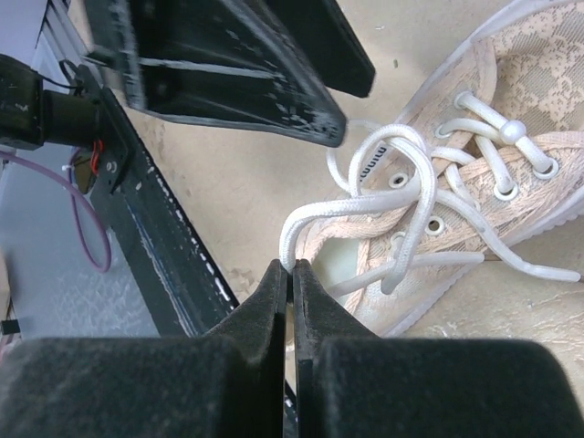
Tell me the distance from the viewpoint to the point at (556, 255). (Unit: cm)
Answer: 19.3cm from the camera.
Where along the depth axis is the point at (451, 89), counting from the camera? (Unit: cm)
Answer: About 18.1cm.
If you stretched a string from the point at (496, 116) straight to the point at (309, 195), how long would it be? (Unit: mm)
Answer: Looks like 154mm.
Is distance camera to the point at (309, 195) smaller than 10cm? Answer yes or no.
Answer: no
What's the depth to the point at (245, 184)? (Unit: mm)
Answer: Around 344mm.
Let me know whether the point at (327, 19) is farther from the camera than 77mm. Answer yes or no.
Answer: yes
